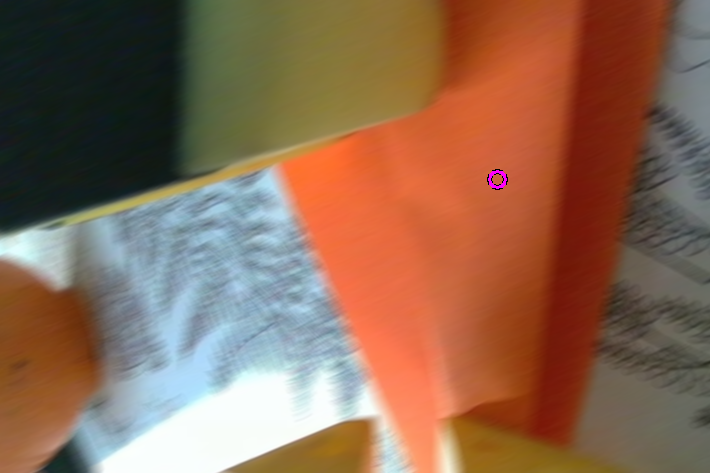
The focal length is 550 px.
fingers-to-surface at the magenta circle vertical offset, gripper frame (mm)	up: 44
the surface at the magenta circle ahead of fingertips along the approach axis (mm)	10
